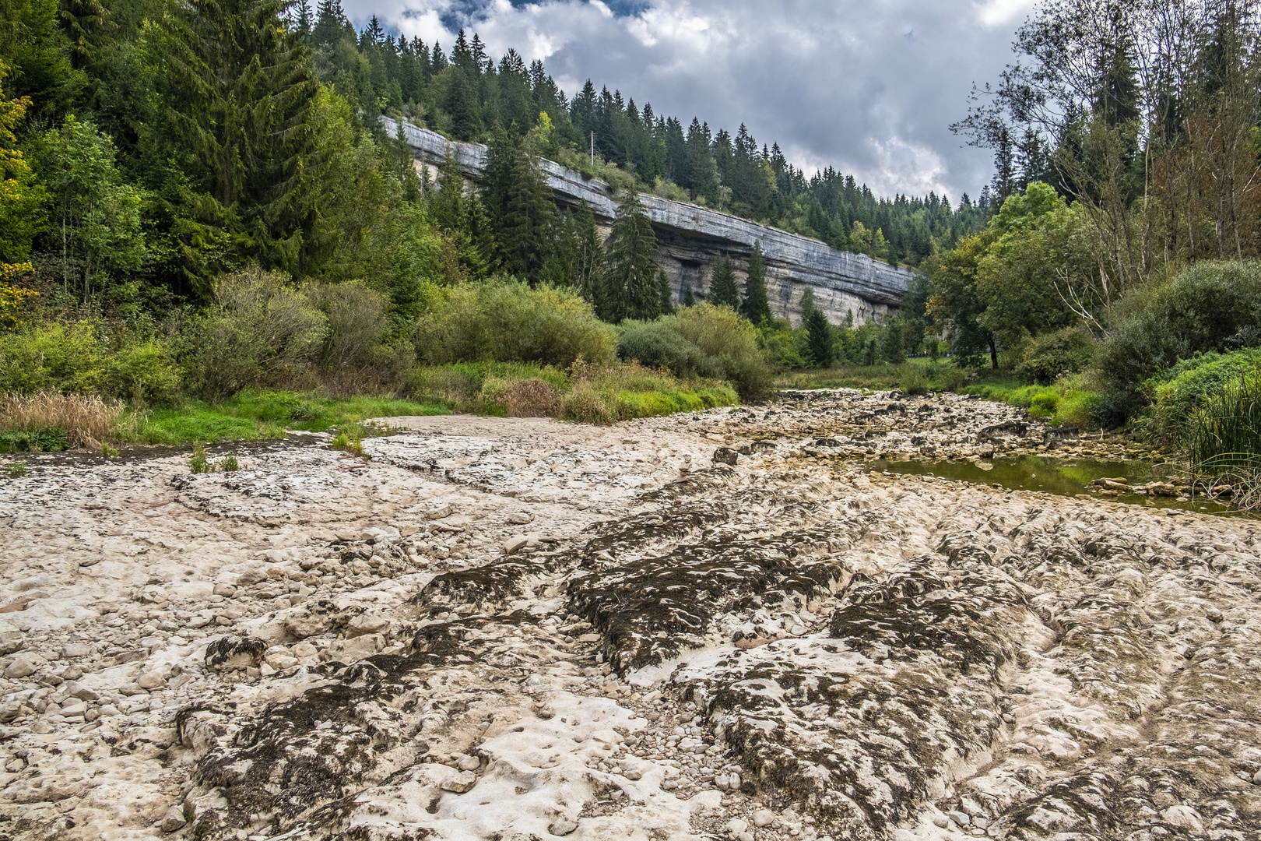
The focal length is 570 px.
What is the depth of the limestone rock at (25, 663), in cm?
328.7
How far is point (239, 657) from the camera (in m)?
3.541
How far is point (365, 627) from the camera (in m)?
4.016
